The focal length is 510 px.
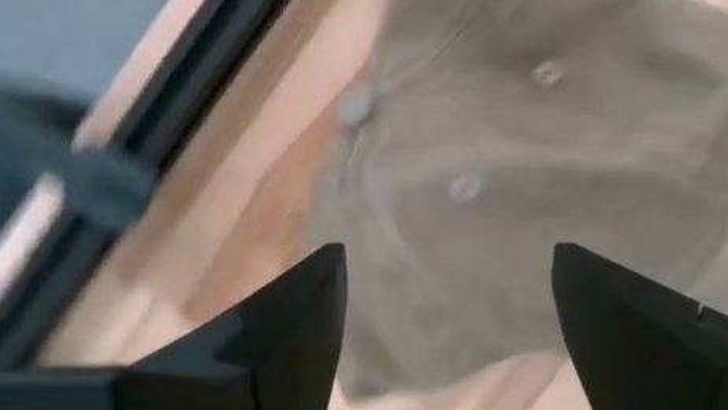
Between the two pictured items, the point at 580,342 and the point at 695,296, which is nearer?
the point at 580,342

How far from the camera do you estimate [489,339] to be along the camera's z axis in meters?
0.167

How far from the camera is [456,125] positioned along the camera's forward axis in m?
0.166

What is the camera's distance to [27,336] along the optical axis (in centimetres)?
22.5

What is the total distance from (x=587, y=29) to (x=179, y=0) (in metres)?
0.155

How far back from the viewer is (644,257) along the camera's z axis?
0.152 meters

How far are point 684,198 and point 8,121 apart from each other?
226 mm

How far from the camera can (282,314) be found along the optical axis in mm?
74

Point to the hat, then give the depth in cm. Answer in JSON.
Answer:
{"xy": [562, 162], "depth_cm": 14.5}

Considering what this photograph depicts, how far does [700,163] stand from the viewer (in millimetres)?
137

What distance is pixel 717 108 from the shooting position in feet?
0.454

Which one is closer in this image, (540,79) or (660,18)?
(660,18)

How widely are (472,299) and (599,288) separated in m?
0.082

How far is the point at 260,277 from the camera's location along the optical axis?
223 millimetres

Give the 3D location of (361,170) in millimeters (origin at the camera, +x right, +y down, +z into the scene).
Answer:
(0, -12, 179)

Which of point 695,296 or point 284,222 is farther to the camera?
point 284,222

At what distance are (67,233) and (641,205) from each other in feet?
0.688

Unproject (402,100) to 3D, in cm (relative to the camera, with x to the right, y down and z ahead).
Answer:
(1.5, -3.9, 18.7)
